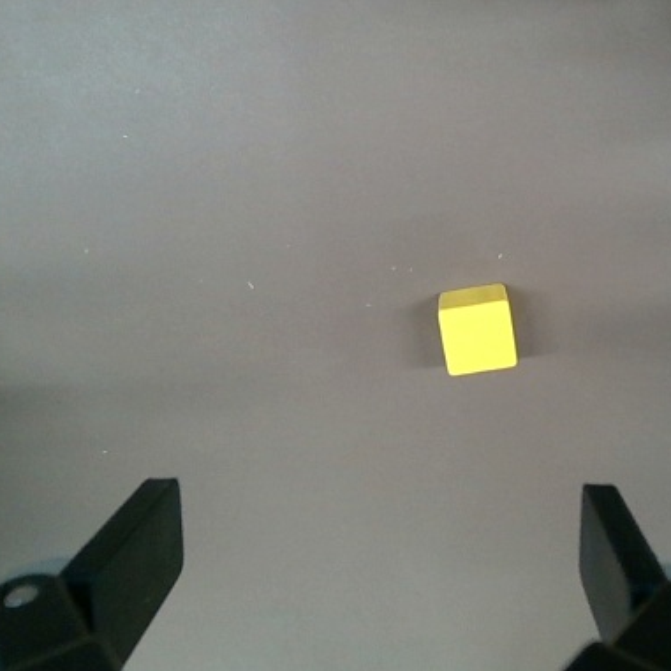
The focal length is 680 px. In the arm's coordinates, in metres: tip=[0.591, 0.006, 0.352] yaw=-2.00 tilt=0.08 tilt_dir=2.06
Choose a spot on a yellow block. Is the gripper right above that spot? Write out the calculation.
Yellow block: pixel (476, 328)
Spot straight below the gripper: (437, 247)
Error right in the image ≈ 0.028 m
Error up in the image ≈ -0.049 m
Image right, in the arm's axes = (cos(yaw), sin(yaw)) = (cos(-2.00), sin(-2.00)) = (-0.416, -0.909)
Image up, in the arm's axes = (-sin(yaw), cos(yaw)) = (0.909, -0.416)
Move = error right · image right + error up · image up = 0.028 · (-0.416, -0.909) + (-0.049) · (0.909, -0.416) = (-0.056, -0.005) m
New position = tip + move = (0.591, 0.006) + (-0.056, -0.005) = (0.535, 0.001) m
Length of the move = √((-0.056)² + (-0.005)²) = 0.056 m
Lined up (within 0.02 m)? 0.056 ≥ 0.02, so no
